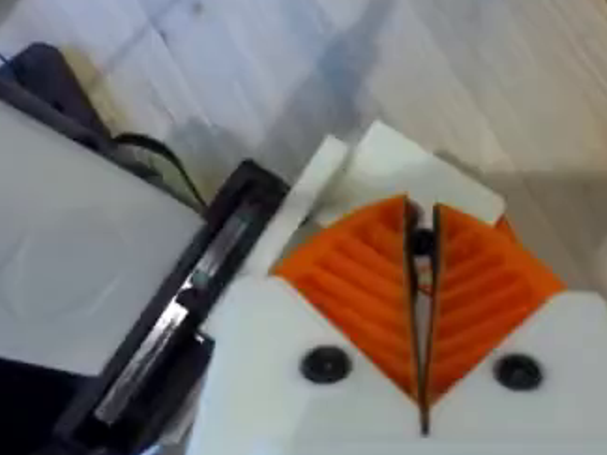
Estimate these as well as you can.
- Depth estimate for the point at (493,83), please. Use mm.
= 374
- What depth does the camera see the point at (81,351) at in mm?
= 203
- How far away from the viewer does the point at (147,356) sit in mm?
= 214
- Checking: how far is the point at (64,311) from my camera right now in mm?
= 195
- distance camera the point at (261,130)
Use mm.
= 415
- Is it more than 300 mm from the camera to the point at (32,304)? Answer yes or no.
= no
